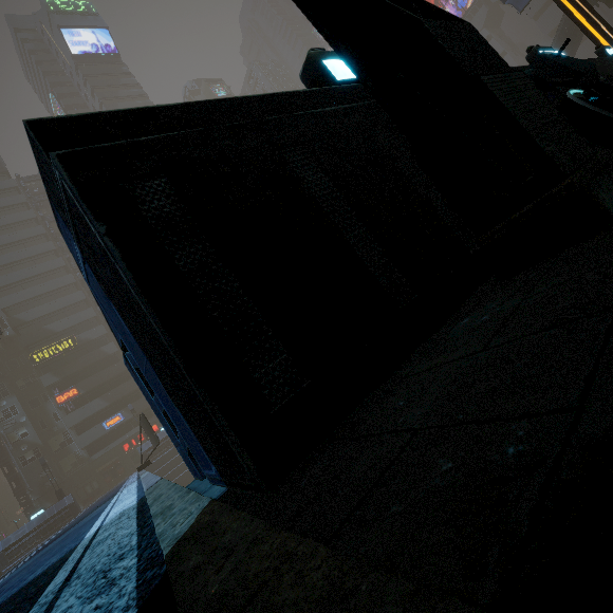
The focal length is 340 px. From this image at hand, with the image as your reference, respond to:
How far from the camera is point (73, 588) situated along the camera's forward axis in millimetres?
2088

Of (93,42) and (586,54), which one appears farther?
(586,54)

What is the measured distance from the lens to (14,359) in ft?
148

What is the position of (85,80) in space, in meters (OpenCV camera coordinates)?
(-41.69, -42.62, 61.96)

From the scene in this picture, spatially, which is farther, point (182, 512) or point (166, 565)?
point (182, 512)

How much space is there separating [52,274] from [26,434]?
2136 centimetres

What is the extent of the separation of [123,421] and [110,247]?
2026 inches

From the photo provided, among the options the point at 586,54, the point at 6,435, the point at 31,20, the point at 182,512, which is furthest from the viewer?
the point at 586,54

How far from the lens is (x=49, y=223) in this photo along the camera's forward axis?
174 feet

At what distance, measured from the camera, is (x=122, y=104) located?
62.2 m

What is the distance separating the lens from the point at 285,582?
26.5 inches

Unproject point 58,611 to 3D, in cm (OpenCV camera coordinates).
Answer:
(-127, 156, 179)

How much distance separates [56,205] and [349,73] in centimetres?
251

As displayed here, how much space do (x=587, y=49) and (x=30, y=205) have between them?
120717 mm

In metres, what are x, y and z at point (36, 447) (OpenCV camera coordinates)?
(-32.65, 16.96, 41.52)

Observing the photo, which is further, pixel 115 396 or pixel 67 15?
pixel 67 15

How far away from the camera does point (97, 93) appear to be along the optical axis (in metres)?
60.9

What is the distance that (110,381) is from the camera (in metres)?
46.2

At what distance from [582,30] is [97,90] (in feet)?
247

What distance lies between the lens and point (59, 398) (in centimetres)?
4284

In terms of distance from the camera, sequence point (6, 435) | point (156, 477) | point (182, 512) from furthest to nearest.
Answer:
point (6, 435) > point (156, 477) > point (182, 512)

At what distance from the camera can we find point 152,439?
2376 centimetres

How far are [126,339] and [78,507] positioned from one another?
4248cm
